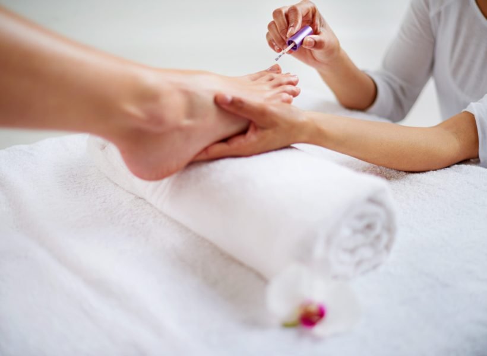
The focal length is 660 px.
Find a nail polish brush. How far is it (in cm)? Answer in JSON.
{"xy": [296, 40], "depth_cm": 86.7}
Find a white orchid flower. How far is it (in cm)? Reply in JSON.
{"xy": [313, 301], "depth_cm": 57.5}
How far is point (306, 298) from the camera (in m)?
0.57
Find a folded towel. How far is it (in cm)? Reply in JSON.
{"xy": [273, 208], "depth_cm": 59.4}
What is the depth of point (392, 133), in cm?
77.8
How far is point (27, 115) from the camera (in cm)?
58.9
